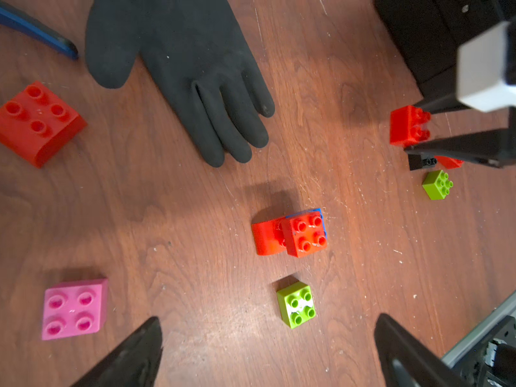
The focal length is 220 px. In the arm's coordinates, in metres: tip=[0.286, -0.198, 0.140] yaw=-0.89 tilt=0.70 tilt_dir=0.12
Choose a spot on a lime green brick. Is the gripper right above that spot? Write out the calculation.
Lime green brick: pixel (295, 299)
Spot straight below the gripper: (217, 267)
Error right in the image: about 0.074 m
Error up in the image: about -0.032 m
Image right, in the arm's axes = (cos(yaw), sin(yaw)) = (cos(-0.89), sin(-0.89)) = (0.629, -0.777)
Image up, in the arm's axes = (-sin(yaw), cos(yaw)) = (0.777, 0.629)
Move = error right * image right + error up * image up = 0.074 * (0.629, -0.777) + (-0.032) * (0.777, 0.629) = (0.022, -0.078) m
Target = tip + move = (0.286, -0.198) + (0.022, -0.078) = (0.308, -0.276) m
Length of the move = sqrt(0.022^2 + (-0.078)^2) = 0.081 m
Lined up (within 0.02 m)? 0.081 >= 0.02, so no
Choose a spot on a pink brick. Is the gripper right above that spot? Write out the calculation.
Pink brick: pixel (76, 301)
Spot straight below the gripper: (217, 267)
Error right in the image: about -0.103 m
Error up in the image: about -0.011 m
Image right, in the arm's axes = (cos(yaw), sin(yaw)) = (cos(-0.89), sin(-0.89)) = (0.629, -0.777)
Image up, in the arm's axes = (-sin(yaw), cos(yaw)) = (0.777, 0.629)
Move = error right * image right + error up * image up = -0.103 * (0.629, -0.777) + (-0.011) * (0.777, 0.629) = (-0.073, 0.073) m
Target = tip + move = (0.286, -0.198) + (-0.073, 0.073) = (0.213, -0.125) m
Length of the move = sqrt((-0.073)^2 + 0.073^2) = 0.103 m
Lined up (within 0.02 m)? 0.103 >= 0.02, so no
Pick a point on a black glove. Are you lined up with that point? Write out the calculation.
Black glove: pixel (185, 35)
Spot straight below the gripper: (217, 267)
Error right in the image: about -0.038 m
Error up in the image: about 0.197 m
Image right, in the arm's axes = (cos(yaw), sin(yaw)) = (cos(-0.89), sin(-0.89)) = (0.629, -0.777)
Image up, in the arm's axes = (-sin(yaw), cos(yaw)) = (0.777, 0.629)
Move = error right * image right + error up * image up = -0.038 * (0.629, -0.777) + 0.197 * (0.777, 0.629) = (0.129, 0.153) m
Target = tip + move = (0.286, -0.198) + (0.129, 0.153) = (0.415, -0.045) m
Length of the move = sqrt(0.129^2 + 0.153^2) = 0.200 m
Lined up (within 0.02 m)? 0.200 >= 0.02, so no
